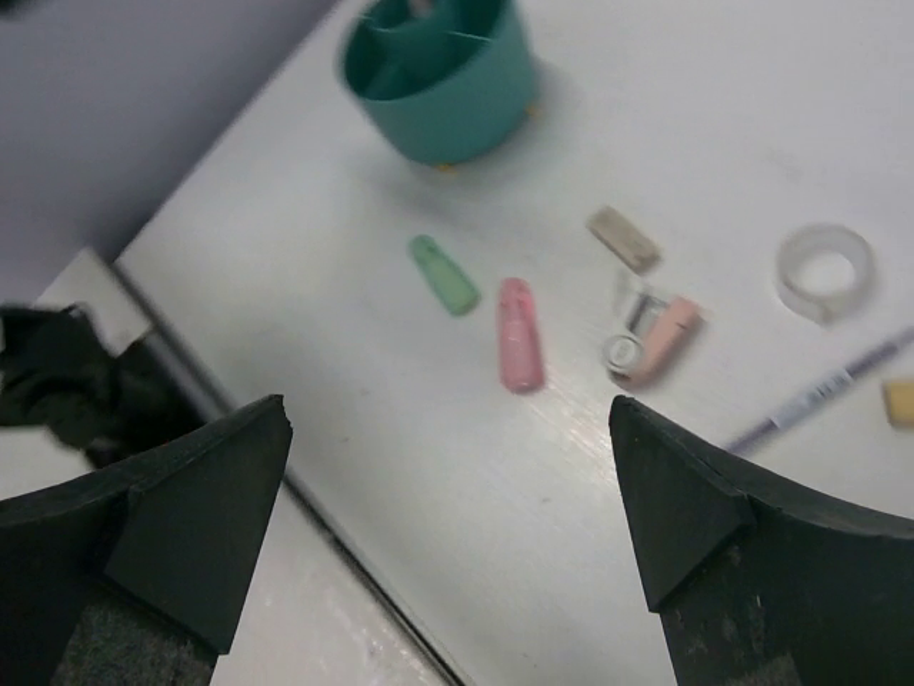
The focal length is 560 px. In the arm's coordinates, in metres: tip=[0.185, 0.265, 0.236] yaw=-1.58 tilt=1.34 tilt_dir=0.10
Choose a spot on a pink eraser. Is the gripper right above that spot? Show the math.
Pink eraser: at (517, 336)
Spot straight below the gripper: (609, 520)
Offset right in the image ≈ -0.049 m
Offset up in the image ≈ 0.124 m
Image right, in the arm's axes = (cos(yaw), sin(yaw)) = (cos(-1.58), sin(-1.58)) = (-0.009, -1.000)
Image up, in the arm's axes = (-sin(yaw), cos(yaw)) = (1.000, -0.009)
Move = offset right × image right + offset up × image up = -0.049 × (-0.009, -1.000) + 0.124 × (1.000, -0.009) = (0.124, 0.048) m
New position = tip + move = (0.185, 0.265) + (0.124, 0.048) = (0.309, 0.313) m
Distance to move = √(0.124² + 0.048²) = 0.133 m
Lined up (within 0.02 m)? 0.133 ≥ 0.02, so no
